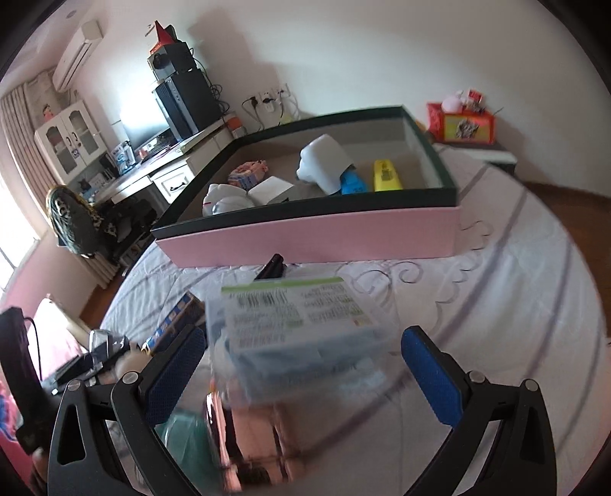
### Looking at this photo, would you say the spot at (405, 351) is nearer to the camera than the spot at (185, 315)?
yes

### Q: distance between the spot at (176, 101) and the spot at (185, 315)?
121.3 centimetres

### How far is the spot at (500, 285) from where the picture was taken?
11.9 centimetres

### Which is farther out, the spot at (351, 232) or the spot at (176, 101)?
the spot at (176, 101)

